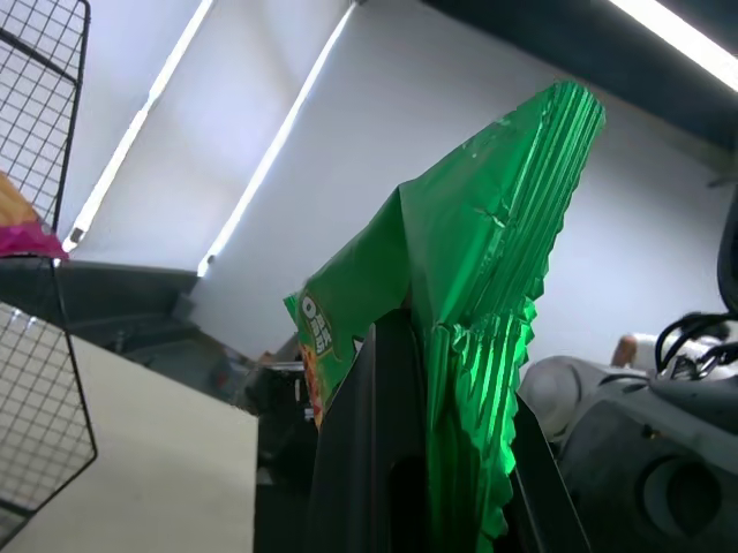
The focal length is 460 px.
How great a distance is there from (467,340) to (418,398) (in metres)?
0.011

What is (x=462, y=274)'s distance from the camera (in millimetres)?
69

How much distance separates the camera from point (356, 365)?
80 millimetres

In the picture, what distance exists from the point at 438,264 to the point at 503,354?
19mm

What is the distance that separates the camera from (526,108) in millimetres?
85

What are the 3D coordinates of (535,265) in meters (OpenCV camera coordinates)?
(0.027, -0.002, 0.073)

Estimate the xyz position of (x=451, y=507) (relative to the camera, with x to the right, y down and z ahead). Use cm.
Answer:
(1.1, 3.1, 6.2)

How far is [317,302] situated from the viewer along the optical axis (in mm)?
152

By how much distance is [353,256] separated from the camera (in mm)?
134

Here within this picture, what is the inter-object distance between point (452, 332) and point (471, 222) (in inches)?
0.75

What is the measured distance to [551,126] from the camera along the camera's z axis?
3.01 inches

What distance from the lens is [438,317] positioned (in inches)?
2.70

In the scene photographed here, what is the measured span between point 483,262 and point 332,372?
0.267 ft

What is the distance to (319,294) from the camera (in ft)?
0.496

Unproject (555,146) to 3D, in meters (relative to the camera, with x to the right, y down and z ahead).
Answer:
(0.032, -0.023, 0.077)

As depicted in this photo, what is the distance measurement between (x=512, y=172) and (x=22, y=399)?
0.619 m

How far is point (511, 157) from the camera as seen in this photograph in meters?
0.075
